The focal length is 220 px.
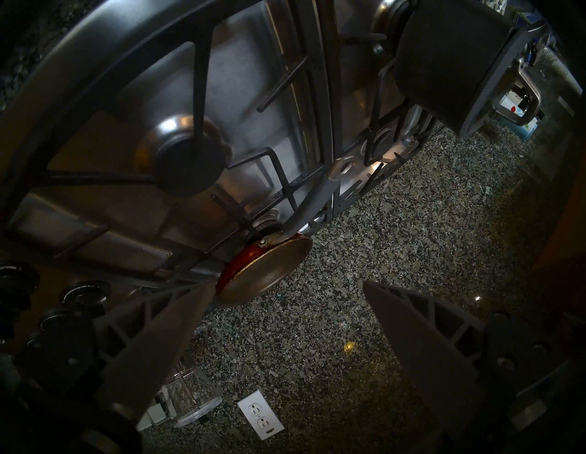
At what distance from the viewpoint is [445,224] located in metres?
0.54

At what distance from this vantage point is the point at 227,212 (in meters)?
0.28

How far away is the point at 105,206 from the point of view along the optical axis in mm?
174

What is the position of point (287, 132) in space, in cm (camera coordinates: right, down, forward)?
(-0.2, -10.8, 25.3)

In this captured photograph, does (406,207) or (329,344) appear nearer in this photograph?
(329,344)

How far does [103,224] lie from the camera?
186 mm

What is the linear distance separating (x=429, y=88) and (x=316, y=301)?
1.577 ft

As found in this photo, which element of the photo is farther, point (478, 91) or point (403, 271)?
point (403, 271)

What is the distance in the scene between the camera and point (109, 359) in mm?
52

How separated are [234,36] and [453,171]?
660mm

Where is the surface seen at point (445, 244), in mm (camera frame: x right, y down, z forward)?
(394, 48, 522)

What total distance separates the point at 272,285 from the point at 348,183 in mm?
269

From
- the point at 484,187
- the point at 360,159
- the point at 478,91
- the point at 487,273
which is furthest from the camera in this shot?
the point at 484,187

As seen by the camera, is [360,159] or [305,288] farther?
[305,288]

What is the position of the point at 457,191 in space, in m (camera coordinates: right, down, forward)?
(0.458, -0.093, 0.557)

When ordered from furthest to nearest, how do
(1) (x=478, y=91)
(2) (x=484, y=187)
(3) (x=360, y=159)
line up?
(2) (x=484, y=187) > (3) (x=360, y=159) > (1) (x=478, y=91)

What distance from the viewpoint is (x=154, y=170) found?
6.95 inches

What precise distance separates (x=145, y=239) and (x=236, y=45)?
21.3 centimetres

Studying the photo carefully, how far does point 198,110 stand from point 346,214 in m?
0.50

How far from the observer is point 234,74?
0.17 m

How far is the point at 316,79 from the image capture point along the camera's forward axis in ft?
0.61

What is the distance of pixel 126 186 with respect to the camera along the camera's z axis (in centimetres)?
17.4

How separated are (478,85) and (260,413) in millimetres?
696
